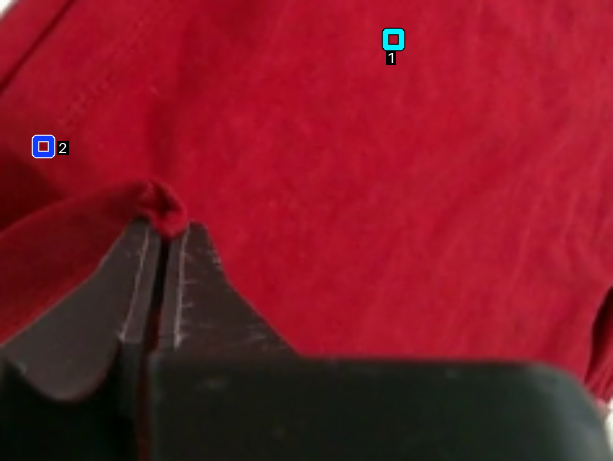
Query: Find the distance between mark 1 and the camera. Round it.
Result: 10 inches
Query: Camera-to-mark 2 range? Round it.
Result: 7 inches
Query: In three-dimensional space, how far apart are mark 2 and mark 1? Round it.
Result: 5 inches
